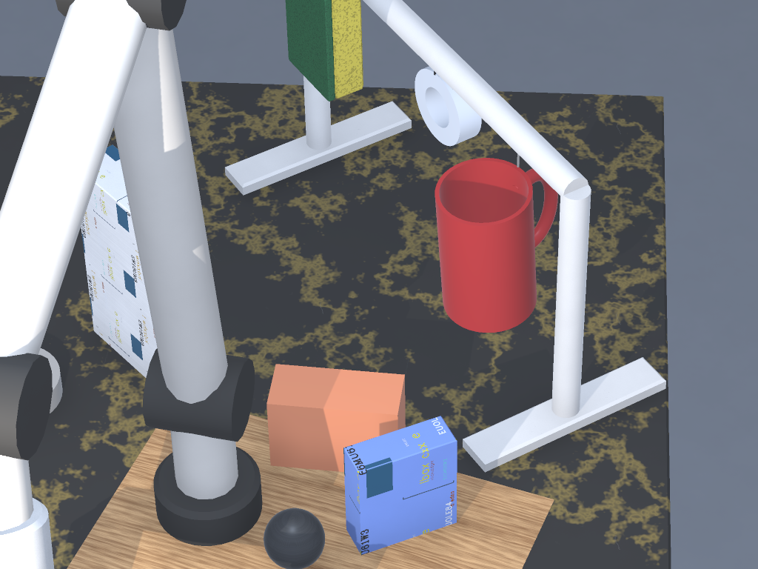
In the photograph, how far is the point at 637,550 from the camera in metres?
1.837

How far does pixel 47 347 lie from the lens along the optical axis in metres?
1.995

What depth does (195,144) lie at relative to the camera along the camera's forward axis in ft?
7.117

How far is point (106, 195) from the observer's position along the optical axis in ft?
6.140

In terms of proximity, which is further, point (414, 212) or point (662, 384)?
point (414, 212)

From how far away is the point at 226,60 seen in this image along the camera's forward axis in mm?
3657

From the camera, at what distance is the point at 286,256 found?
6.779 ft

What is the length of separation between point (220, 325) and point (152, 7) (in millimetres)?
335

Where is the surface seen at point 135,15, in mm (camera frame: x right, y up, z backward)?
(-135, 149, -1454)

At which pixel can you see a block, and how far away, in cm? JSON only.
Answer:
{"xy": [329, 413], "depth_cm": 185.6}

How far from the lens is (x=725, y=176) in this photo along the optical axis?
3.459 meters

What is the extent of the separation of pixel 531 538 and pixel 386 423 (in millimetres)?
131

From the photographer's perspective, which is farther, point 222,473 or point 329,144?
point 329,144

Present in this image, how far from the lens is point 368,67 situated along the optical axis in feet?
11.946

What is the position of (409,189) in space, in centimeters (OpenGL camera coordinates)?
(2.5, 7.7, -212.3)

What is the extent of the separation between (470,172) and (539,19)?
1.889 meters

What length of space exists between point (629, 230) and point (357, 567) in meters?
0.411

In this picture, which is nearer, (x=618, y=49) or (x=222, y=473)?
(x=222, y=473)

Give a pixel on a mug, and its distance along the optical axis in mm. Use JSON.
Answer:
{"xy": [490, 242], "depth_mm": 1816}
